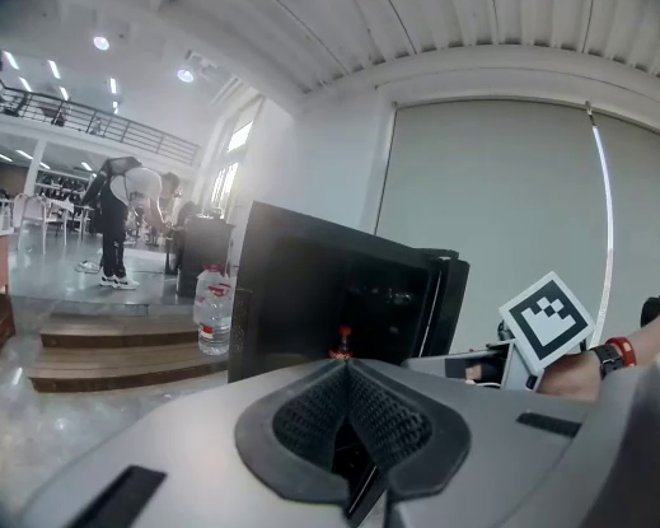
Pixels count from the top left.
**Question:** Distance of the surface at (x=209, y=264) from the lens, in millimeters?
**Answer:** approx. 2076mm

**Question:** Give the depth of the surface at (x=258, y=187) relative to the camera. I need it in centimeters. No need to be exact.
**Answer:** approx. 259cm

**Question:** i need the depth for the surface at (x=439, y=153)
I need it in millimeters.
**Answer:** approx. 1388mm

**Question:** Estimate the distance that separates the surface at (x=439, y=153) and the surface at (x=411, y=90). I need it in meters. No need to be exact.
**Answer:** approx. 0.80m

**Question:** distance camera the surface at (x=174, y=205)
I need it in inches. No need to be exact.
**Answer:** approx. 199in

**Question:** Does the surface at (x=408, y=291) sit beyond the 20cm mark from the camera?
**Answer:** yes

